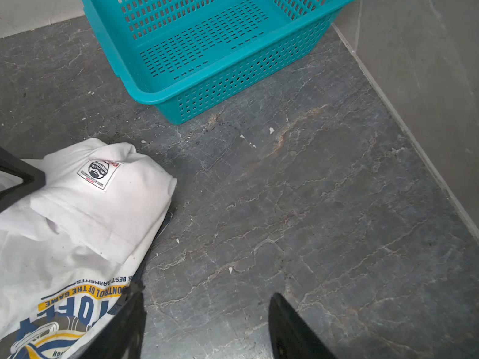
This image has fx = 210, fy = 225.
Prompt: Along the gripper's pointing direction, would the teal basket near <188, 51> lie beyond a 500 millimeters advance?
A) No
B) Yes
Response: A)

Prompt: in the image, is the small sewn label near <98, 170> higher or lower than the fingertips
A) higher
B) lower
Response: A)

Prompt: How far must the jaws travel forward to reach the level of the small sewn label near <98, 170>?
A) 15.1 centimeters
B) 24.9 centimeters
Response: A)

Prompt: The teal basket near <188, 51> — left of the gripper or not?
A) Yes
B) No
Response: A)

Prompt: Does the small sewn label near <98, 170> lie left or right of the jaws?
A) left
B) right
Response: A)

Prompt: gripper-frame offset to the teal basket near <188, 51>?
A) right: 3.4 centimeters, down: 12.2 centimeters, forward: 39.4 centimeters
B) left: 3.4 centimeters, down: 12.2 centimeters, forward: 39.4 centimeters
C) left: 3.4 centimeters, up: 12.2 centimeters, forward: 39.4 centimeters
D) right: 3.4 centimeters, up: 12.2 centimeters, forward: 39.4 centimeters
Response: C)

